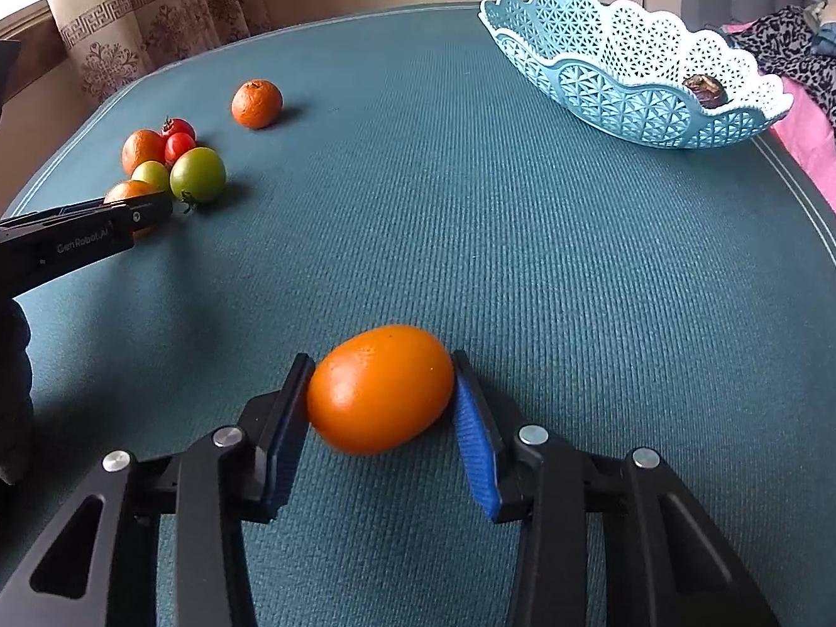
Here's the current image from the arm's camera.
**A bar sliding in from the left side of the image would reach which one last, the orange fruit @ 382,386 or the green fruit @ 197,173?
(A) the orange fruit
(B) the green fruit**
A

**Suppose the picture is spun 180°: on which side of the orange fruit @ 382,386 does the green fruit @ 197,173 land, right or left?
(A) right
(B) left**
A

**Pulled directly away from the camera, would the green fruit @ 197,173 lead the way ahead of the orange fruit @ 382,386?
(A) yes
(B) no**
A

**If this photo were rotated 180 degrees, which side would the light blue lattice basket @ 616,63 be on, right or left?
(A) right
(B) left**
B

